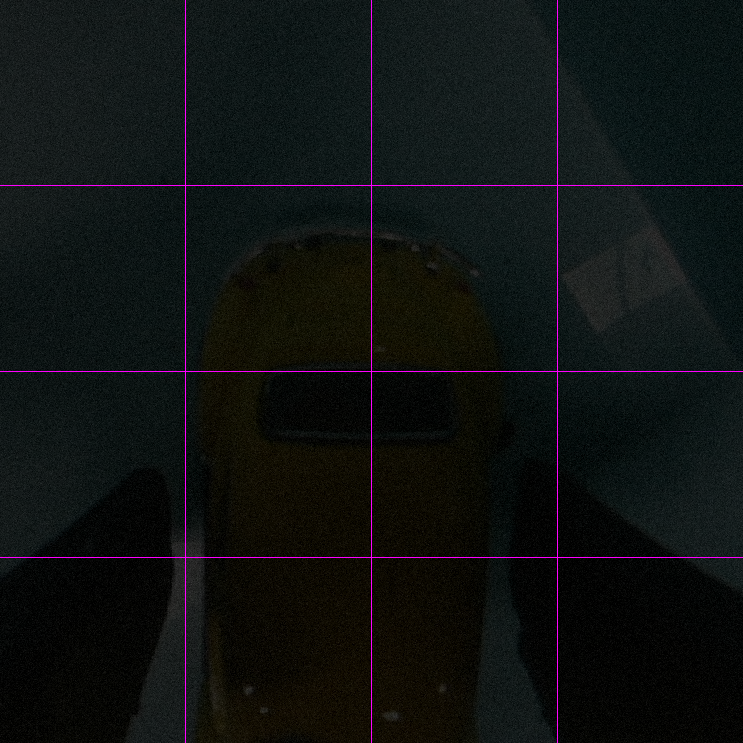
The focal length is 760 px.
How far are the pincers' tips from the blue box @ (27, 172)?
About 7.6 cm from the blue box @ (27, 172).
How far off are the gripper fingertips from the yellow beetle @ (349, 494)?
roughly 2.5 cm
